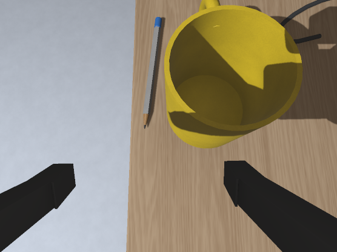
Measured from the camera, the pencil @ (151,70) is 225 mm away.
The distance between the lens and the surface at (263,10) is 246 mm.
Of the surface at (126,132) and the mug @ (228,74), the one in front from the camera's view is the mug @ (228,74).
